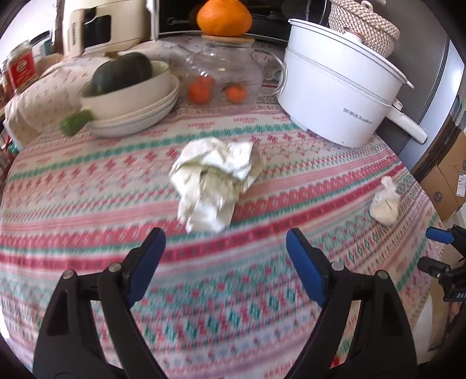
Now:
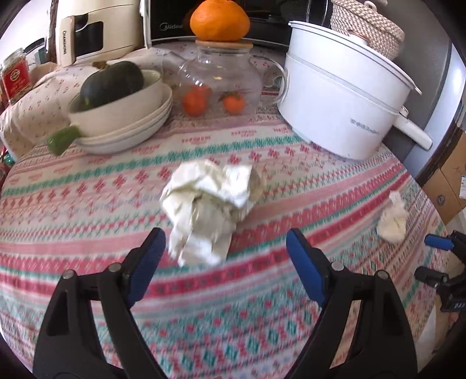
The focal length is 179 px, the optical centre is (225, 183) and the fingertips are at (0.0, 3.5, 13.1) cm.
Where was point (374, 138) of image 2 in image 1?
[367, 127]
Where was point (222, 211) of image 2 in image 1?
[226, 184]
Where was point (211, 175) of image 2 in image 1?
[218, 149]
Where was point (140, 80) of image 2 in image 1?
[149, 70]
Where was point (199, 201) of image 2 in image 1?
[205, 175]
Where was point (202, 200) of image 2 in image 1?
[208, 174]
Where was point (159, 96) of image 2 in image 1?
[167, 85]
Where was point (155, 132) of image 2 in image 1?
[162, 117]
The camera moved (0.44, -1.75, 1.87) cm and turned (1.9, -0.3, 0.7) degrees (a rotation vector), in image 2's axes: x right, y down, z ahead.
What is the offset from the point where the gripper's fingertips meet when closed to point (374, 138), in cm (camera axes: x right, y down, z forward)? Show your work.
Same point in image 1: (367, 127)
Lens distortion: too large to triangulate
Estimated depth ≈ 19.3 cm
Right of the camera ≈ 22.5 cm
Down from the camera ≈ -6.8 cm
From the fingertips = (right, down, depth) − fingertips = (22.5, -6.8, 19.3) − (0.0, 3.5, 13.1) = (22.5, -10.3, 6.2) cm
Between the fingers? no
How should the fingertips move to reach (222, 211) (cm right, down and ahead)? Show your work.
Same point in image 1: (226, 184)
Lens distortion: small
Without the rotation = (226, 184) rotated by (-1.9, 0.3, -0.7) degrees = (227, 190)
Shift in y = 190 − 211 = -21 px
Pixels from centre = 190 − 183 = 7 px
Depth = (focal length × move down − pixels from centre × move ahead) ÷ shift = (179 × (-1.75) − 7 × 1.87) ÷ (-21) = (-313.25 − 13.09) ÷ (-21) = -326.34 ÷ (-21) = 15.5 cm
Right of the camera = (x − centre x) × depth ÷ focal length = (222 − 225) × 15.5 ÷ 179 = -0.3 cm
Down from the camera = (y − centre y) × depth ÷ focal length = (211 − 183) × 15.5 ÷ 179 = 2.4 cm
From the fingertips = (right, down, depth) − fingertips = (-0.3, 2.4, 15.5) − (0.0, 3.5, 13.1) = (-0.3, -1.1, 2.4) cm
Between the fingers? no
